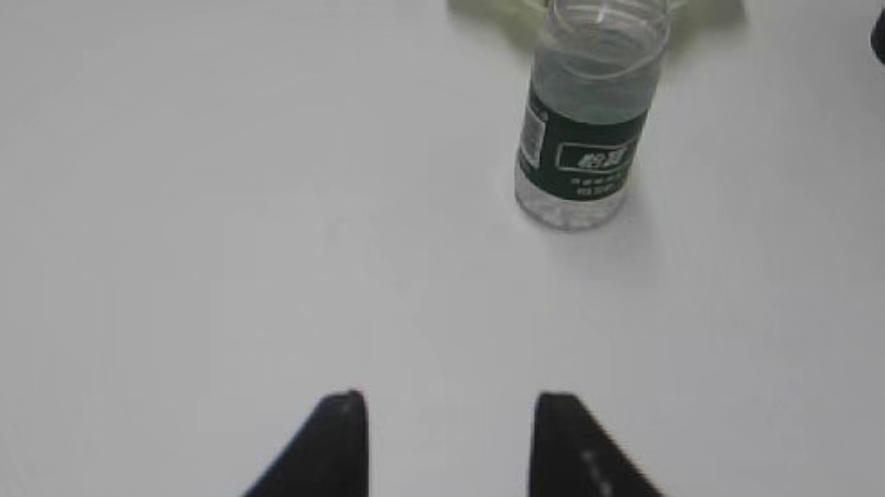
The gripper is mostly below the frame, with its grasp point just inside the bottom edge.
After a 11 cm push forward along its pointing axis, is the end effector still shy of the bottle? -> yes
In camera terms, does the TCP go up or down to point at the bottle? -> up
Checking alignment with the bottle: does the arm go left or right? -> right
